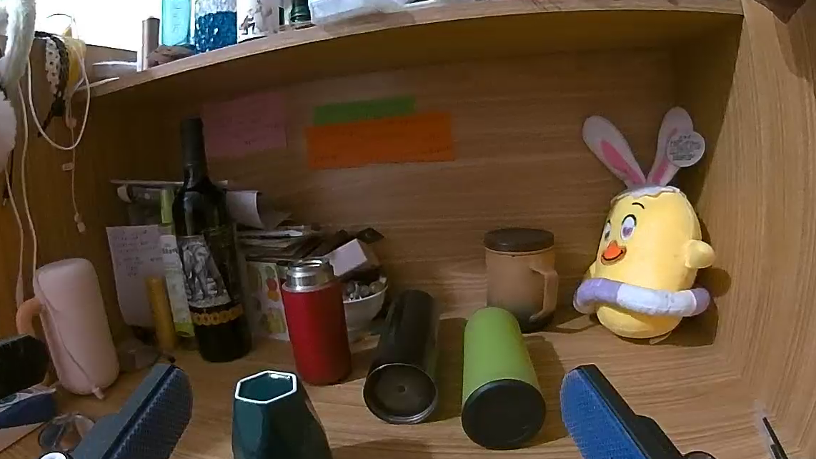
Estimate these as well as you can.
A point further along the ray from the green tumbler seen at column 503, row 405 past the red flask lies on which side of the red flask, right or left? Left.
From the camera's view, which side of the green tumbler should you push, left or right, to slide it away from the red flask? Left.
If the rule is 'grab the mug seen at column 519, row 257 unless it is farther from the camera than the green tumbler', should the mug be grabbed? No.
